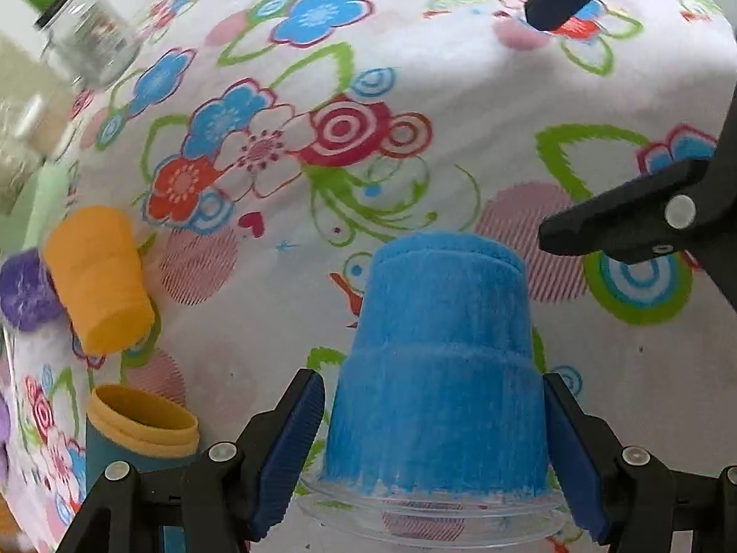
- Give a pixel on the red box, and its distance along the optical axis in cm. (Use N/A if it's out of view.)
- N/A
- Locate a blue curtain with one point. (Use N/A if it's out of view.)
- N/A
- Give the pixel coordinates of an orange cup. (Use N/A if it's out of view.)
- x=99, y=287
- Locate the teal cup and estimate the distance from the camera (cm). (Use N/A if it's out of view.)
- x=139, y=441, 13 centimetres
- Is the blue cup at pixel x=441, y=372's width bigger than 2 centimetres? Answer yes or no. (Use N/A if it's out of view.)
- yes
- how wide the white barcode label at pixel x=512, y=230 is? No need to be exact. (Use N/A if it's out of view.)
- N/A
